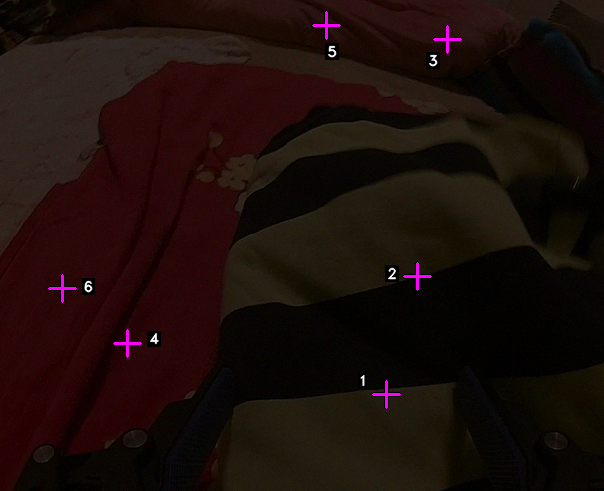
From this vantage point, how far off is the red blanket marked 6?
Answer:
16.0 centimeters
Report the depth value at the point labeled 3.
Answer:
61.1 centimeters
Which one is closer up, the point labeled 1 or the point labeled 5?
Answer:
the point labeled 1
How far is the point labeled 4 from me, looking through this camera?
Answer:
14.9 centimeters
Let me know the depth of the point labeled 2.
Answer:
11.3 centimeters
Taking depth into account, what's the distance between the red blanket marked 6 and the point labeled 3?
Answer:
78.5 centimeters
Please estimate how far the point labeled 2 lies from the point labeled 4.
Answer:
13.5 centimeters
